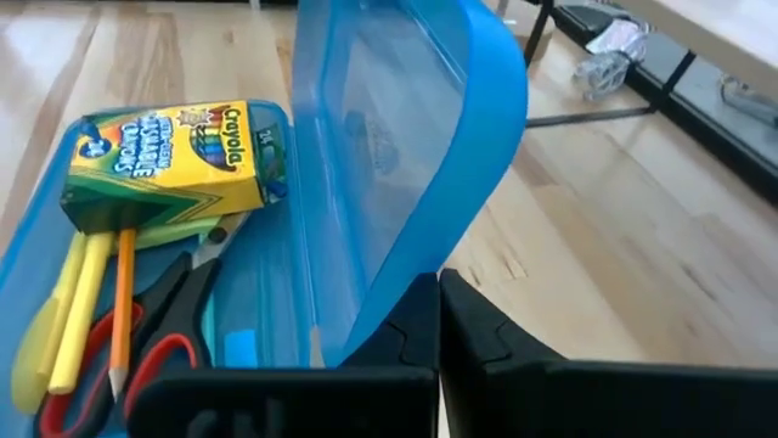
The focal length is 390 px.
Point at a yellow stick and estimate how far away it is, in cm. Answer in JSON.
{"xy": [99, 241], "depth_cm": 22.5}
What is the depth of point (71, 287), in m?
0.207
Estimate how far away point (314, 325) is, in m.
0.217
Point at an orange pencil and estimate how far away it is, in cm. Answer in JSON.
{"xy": [125, 267], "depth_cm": 21.9}
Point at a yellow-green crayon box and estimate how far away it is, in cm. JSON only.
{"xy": [179, 163], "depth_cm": 23.6}
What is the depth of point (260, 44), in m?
0.501
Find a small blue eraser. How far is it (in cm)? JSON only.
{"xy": [241, 358], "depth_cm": 21.0}
